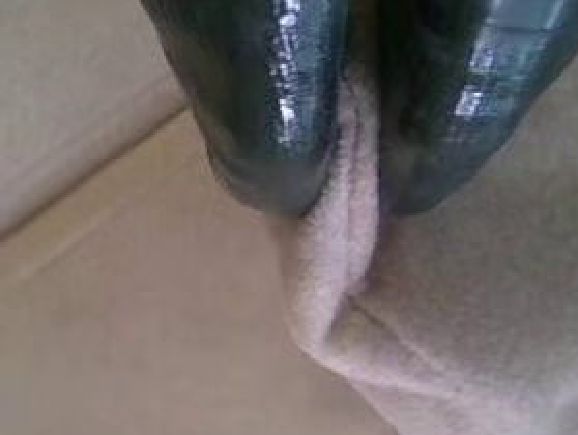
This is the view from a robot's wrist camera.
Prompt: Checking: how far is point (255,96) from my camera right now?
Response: About 6.8 centimeters

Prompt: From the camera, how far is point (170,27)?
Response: About 6.6 centimeters

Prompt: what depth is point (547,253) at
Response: About 10.6 centimeters

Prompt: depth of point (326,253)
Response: About 9.5 centimeters

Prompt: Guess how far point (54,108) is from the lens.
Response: About 24.6 centimeters

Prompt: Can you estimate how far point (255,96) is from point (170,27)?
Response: About 0.9 centimeters

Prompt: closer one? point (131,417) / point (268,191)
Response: Point (268,191)

